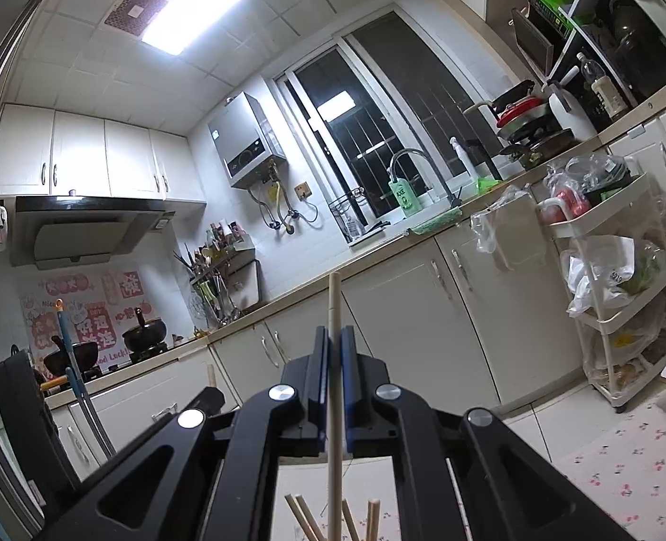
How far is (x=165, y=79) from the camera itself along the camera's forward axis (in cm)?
132.4

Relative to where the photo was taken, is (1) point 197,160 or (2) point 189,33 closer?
(2) point 189,33

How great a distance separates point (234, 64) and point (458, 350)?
6.820 feet

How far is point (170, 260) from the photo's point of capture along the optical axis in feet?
6.25

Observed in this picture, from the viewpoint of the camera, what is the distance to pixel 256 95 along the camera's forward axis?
1694 millimetres

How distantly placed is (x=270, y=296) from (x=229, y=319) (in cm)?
29.7

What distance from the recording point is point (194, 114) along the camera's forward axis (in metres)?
1.80

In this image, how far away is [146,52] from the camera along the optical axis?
1.04 metres

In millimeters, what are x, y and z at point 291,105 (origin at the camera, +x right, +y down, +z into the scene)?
(-288, -1124, 1754)

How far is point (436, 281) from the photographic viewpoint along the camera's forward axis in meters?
0.90

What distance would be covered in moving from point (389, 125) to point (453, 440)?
5.787 feet

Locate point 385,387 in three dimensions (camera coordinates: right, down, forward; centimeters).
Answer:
(1.6, 3.5, 8.2)

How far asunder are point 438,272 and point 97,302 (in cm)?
177.0

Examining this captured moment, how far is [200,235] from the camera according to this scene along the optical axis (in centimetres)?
194.3

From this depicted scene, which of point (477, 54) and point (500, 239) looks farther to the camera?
point (477, 54)

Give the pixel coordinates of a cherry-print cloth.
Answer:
(618, 464)

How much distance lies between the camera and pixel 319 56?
1.65 meters

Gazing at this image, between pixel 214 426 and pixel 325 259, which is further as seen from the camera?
pixel 325 259
